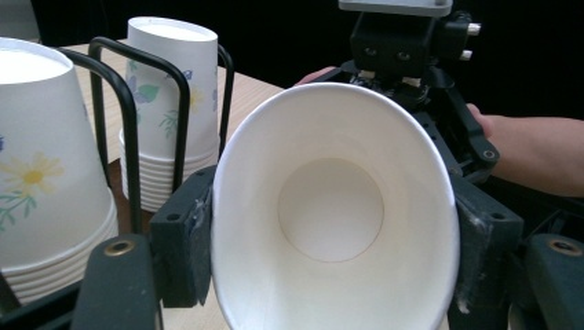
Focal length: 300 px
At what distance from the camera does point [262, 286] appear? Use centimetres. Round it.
9 cm
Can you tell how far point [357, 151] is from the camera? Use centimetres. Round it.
10 cm
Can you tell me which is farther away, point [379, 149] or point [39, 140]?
Point [39, 140]
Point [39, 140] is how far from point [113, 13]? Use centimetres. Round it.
140 cm
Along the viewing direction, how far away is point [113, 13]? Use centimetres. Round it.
120 cm
